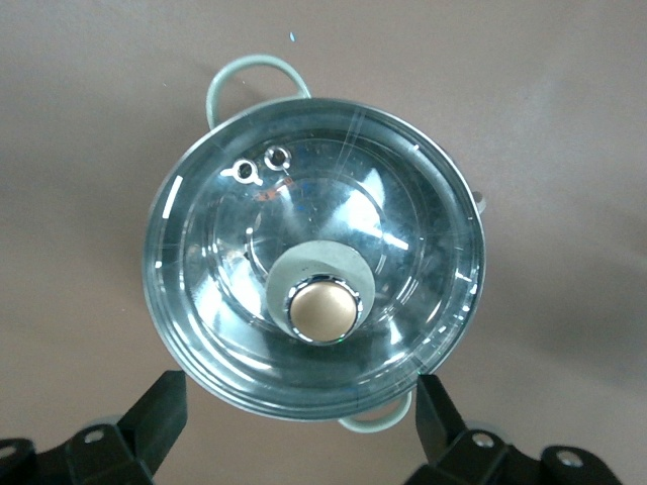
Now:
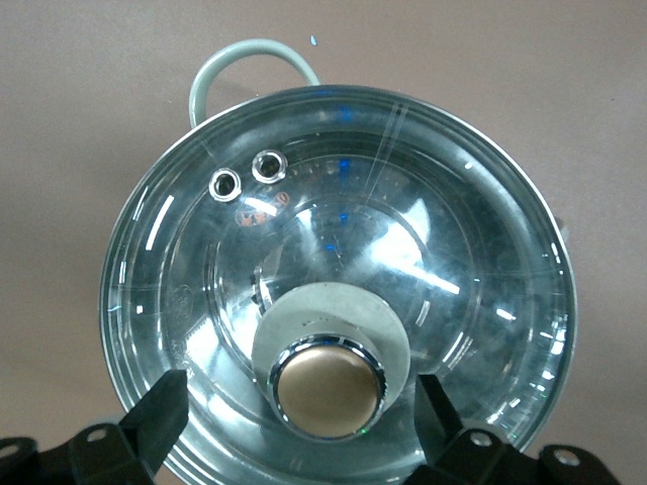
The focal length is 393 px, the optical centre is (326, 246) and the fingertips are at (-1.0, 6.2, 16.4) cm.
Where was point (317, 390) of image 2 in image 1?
[316, 310]
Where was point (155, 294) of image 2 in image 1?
[178, 252]
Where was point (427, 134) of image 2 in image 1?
[388, 134]
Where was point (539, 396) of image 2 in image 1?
[459, 324]
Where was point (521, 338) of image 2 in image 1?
[449, 281]
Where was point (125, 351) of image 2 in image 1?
[159, 293]
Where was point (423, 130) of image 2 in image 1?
[385, 132]
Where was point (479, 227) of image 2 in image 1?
[424, 199]
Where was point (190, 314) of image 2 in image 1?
[199, 268]
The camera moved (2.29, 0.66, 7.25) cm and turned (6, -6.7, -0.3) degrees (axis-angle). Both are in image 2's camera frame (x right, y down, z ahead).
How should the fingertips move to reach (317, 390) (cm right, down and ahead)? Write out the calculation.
Same point in image 1: (316, 310)
Lens distortion: small
Corrected for the turn = (316, 310) rotated by (-6, 6.7, 0.3) degrees = (362, 354)
Shift in x = 362 - 317 = 45 px
Pixels from centre = 362 - 326 = 36 px
Depth = (focal length · move right - pixels from centre · move ahead) / shift = (393 · 2.29 - 36 · 7.25) / 45 = (899.97 - 261) / 45 = 638.97 / 45 = 14.2 cm
Right of the camera = (x - centre x) · depth / focal length = (317 - 326) · 14.2 / 393 = -0.3 cm
Down from the camera = (y - centre y) · depth / focal length = (390 - 246) · 14.2 / 393 = 5.2 cm
From the fingertips = (right, down, depth) - fingertips = (-0.3, 5.2, 14.2) - (-1.0, 6.2, 16.4) = (0.7, -1.0, -2.2) cm
Between the fingers? maybe
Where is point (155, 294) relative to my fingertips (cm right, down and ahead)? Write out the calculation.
Same point in image 1: (178, 252)
Lens distortion: small
Corrected for the turn = (178, 252) rotated by (-6, 6.7, 0.3) degrees = (228, 292)
Shift in x = 228 - 155 = 73 px
Pixels from centre = 228 - 326 = -98 px
Depth = (focal length · move right - pixels from centre · move ahead) / shift = (393 · 2.29 - (-98) · 7.25) / 73 = (899.97 - (-710.5)) / 73 = 1610.47 / 73 = 22.1 cm
Right of the camera = (x - centre x) · depth / focal length = (155 - 326) · 22.1 / 393 = -9.6 cm
Down from the camera = (y - centre y) · depth / focal length = (294 - 246) · 22.1 / 393 = 2.7 cm
From the fingertips = (right, down, depth) - fingertips = (-9.6, 2.7, 22.1) - (-1.0, 6.2, 16.4) = (-8.6, -3.5, 5.7) cm
Between the fingers? no
